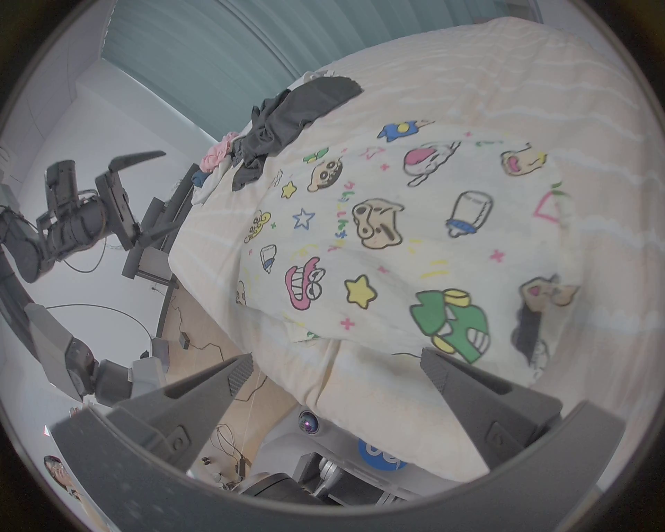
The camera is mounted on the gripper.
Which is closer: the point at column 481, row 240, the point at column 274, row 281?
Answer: the point at column 481, row 240
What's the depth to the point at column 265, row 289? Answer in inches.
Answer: 6.9 in
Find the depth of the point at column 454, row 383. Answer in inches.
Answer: 2.3 in
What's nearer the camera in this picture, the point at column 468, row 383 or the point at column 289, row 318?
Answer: the point at column 468, row 383
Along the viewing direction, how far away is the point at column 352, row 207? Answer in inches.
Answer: 5.9 in
